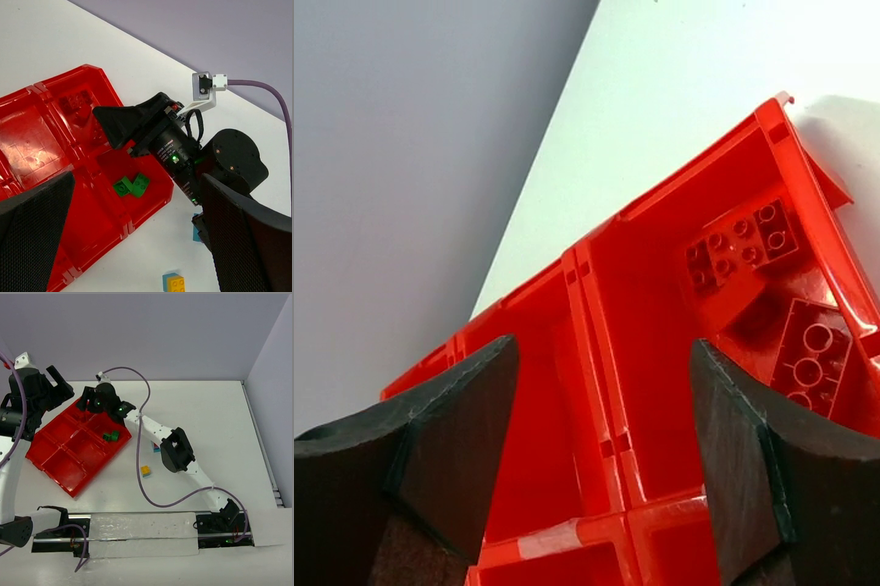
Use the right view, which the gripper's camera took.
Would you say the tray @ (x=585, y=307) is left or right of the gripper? Left
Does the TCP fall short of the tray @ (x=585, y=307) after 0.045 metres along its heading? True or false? True
